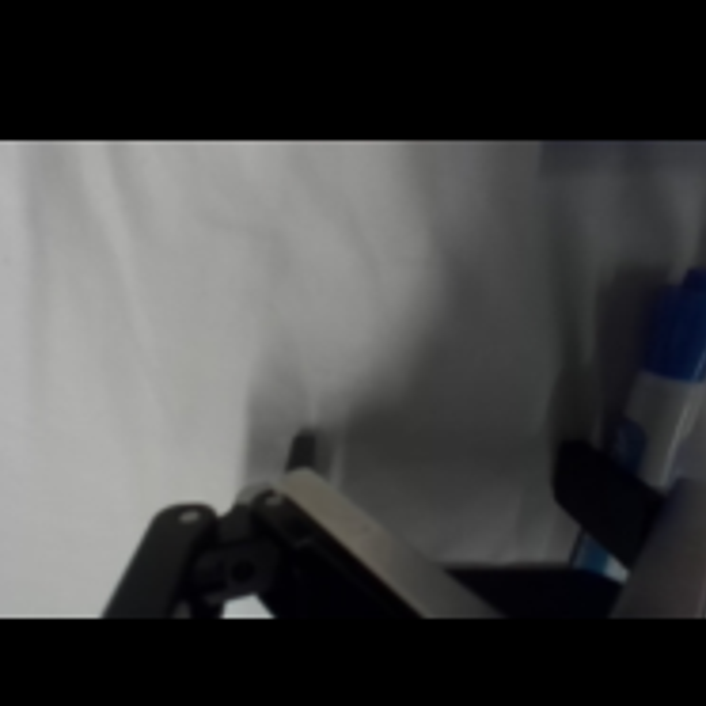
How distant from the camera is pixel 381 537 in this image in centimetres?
8.5

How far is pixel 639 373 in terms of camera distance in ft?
0.423

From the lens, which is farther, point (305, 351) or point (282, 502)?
point (305, 351)

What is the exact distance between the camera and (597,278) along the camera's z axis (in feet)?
0.436

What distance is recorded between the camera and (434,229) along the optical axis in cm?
13.4

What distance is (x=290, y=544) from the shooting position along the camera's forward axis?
9.3cm

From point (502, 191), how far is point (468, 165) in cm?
1.2

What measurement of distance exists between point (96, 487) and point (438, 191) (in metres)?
0.157

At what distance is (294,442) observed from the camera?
0.146 m

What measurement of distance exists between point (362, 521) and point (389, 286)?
7.3 cm

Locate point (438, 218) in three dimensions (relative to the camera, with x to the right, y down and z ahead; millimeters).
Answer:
(24, -38, 134)

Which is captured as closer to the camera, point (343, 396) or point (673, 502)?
point (673, 502)

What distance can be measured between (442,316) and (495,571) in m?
0.076

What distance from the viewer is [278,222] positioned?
0.138 metres

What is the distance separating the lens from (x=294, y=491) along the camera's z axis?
0.102 m

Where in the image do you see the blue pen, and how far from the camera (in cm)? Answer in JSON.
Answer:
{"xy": [673, 389], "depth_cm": 12.0}

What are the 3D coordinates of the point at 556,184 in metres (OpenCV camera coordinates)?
(0.055, -0.046, 0.129)

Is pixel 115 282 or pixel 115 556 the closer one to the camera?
pixel 115 282
